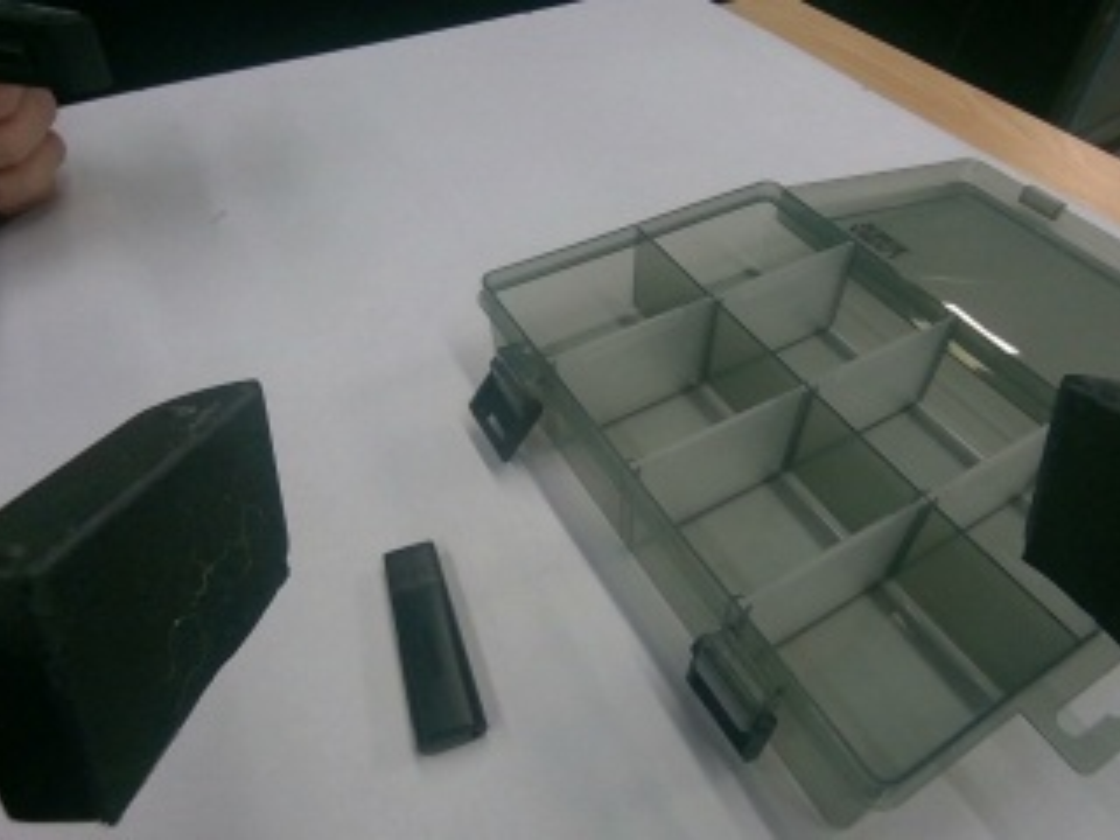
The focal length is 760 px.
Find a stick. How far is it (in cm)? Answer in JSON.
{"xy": [435, 642], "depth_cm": 20.8}
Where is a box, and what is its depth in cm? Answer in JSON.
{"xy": [768, 456], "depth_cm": 24.3}
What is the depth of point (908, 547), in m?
0.214
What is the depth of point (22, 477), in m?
0.254
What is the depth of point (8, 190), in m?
0.335
